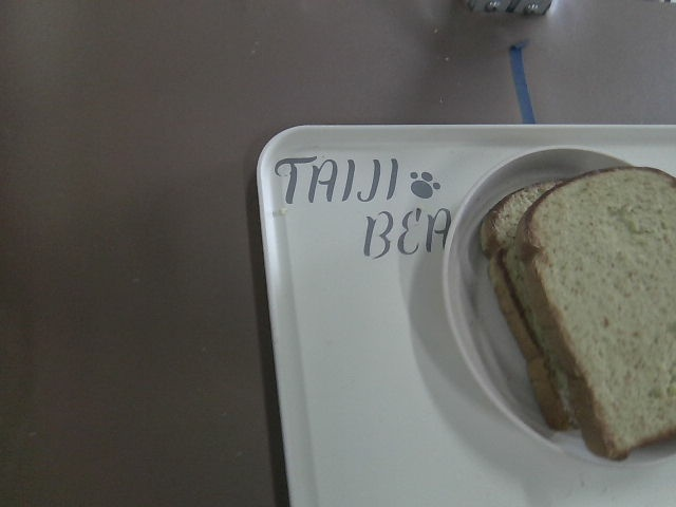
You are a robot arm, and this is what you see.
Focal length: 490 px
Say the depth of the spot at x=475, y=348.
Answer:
It's about 29.2 cm away.
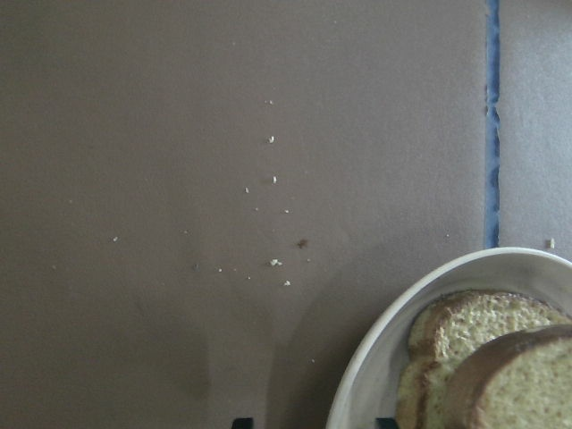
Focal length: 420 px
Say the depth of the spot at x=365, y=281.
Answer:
It's about 20.4 cm away.
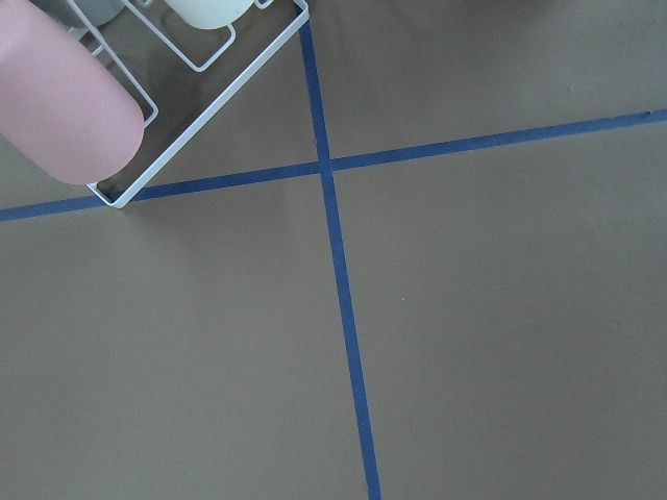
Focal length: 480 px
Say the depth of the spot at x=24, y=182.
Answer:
It's about 39.4 cm away.
